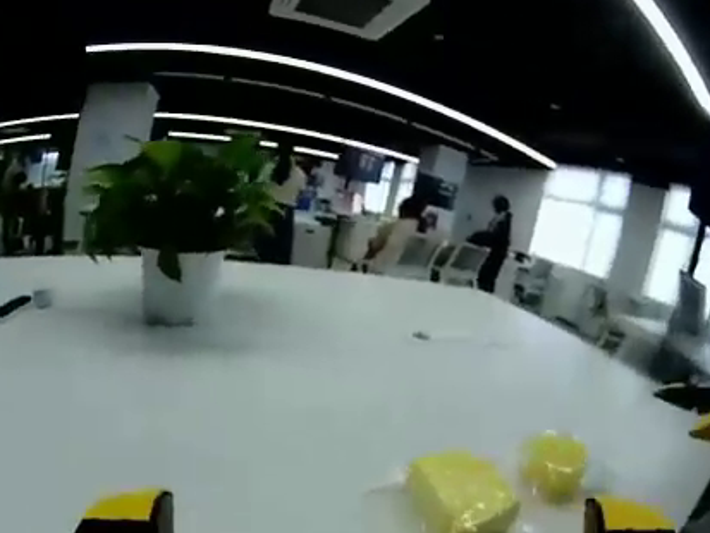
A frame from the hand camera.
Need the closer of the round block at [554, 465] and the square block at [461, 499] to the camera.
the square block
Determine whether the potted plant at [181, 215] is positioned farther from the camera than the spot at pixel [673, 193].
no
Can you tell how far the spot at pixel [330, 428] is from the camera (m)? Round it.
approximately 0.37 meters
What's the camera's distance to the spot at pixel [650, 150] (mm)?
approximately 3043 millimeters
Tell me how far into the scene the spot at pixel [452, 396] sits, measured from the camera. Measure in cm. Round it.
approximately 49 centimeters
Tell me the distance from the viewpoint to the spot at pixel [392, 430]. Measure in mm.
approximately 383 millimeters
